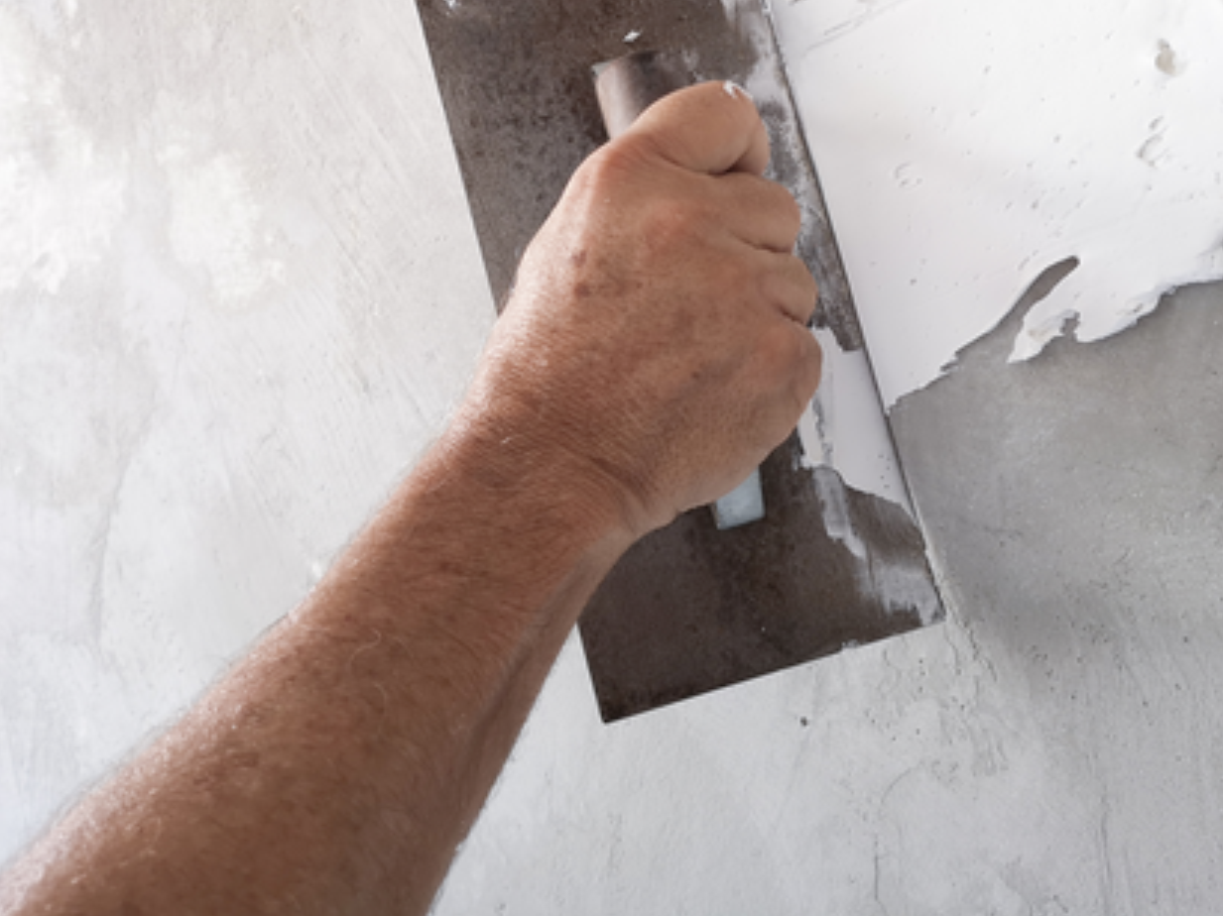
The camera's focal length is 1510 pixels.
Query: Camera-to-plastering trowel at (522, 156) range?
Result: About 50.9 cm.
Query: Determine whether the trowel handle at (620, 114) is located at a distance greater than 20 cm from the camera. Reply YES or NO.
Result: YES.
Query: How far from the plastering trowel at (522, 156) is pixel (525, 441)?
Result: Around 11.5 cm, point to point.
Query: Please compute the straight-line distance between the trowel handle at (620, 114) and pixel (1034, 298).
Result: Just about 15.2 cm.
Query: what's the real distance pixel (546, 518) to pixel (549, 340)
Result: 5.4 cm or so.
Query: How far is pixel (546, 518) from me, looking through this camera?
Result: Close to 42.9 cm.
